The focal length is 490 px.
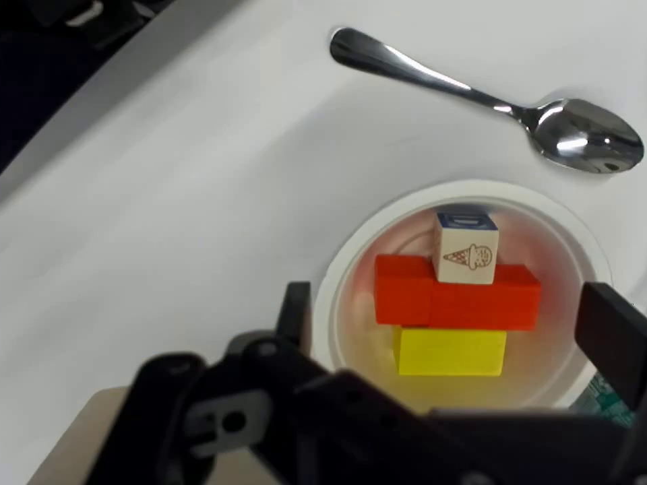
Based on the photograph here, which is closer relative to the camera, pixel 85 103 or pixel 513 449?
pixel 513 449

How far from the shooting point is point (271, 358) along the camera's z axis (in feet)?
0.368

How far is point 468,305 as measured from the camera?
0.892 feet

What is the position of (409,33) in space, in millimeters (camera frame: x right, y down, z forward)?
(46, -111, 261)

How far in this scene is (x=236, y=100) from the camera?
271 mm

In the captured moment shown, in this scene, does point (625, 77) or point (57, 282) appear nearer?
point (625, 77)

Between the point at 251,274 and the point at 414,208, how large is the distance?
0.363 ft

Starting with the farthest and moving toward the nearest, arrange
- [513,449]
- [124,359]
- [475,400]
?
[124,359] > [475,400] > [513,449]

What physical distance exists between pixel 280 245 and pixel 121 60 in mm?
129

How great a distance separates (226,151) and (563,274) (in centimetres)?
20.5

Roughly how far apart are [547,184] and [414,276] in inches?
3.96

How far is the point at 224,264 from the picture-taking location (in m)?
0.301

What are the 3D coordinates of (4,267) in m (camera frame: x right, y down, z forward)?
(-0.186, 0.014, 0.300)

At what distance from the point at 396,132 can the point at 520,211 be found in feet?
0.267

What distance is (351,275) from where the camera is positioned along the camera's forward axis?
274 mm

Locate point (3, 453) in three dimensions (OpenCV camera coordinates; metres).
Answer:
(-0.214, 0.142, 0.344)

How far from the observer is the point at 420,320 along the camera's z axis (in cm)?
27.6

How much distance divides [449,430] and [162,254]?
245 mm

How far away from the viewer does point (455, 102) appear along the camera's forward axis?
273 mm

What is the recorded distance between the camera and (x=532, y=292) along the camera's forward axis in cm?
26.7

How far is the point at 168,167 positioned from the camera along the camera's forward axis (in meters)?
0.282

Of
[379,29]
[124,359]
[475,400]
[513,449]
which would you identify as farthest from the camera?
[124,359]

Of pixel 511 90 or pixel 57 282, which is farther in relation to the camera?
pixel 57 282
